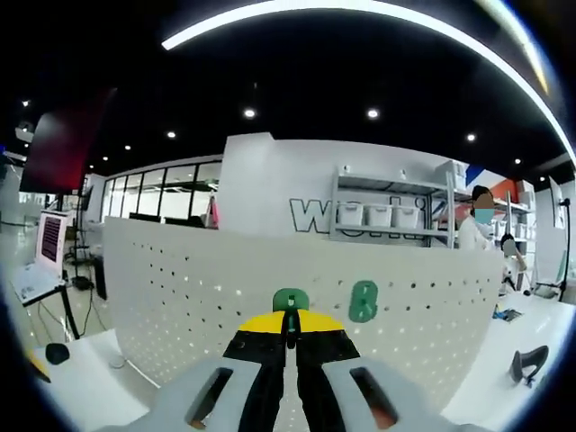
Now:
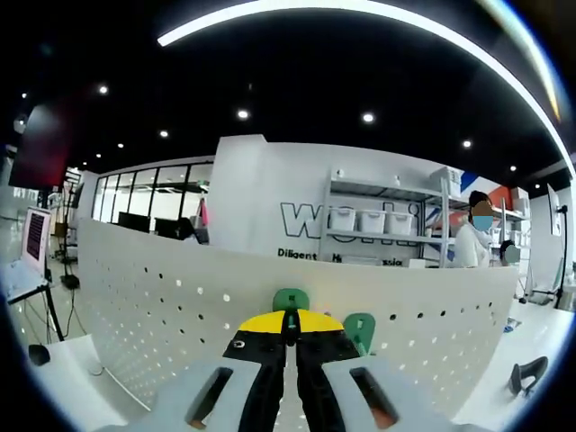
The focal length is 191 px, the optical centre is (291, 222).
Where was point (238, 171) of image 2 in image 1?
[247, 169]
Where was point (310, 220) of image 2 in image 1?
[318, 215]
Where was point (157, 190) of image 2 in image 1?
[165, 190]
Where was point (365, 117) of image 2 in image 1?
[370, 113]
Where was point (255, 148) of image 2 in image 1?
[262, 146]
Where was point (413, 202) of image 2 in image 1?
[420, 195]
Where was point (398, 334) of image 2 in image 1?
[396, 299]
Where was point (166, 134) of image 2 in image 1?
[174, 135]
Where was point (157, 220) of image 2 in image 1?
[166, 219]
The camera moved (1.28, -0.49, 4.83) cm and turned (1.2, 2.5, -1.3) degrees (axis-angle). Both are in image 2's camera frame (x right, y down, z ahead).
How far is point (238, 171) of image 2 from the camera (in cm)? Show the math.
In image 1: (247, 169)
Lens distortion: small
With the camera's turn undone = (247, 169) rotated by (-1.2, -2.5, 1.3) degrees = (240, 172)
Disparity in x = 240 - 238 = 2 px, too small to triangulate
Depth: about 257.9 cm
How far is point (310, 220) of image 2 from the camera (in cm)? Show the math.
In image 1: (318, 215)
Lens distortion: small
With the camera's turn undone = (318, 215) rotated by (-1.2, -2.5, 1.3) degrees = (310, 220)
Disparity in x = 310 - 310 = 0 px, too small to triangulate
Depth: about 258.2 cm
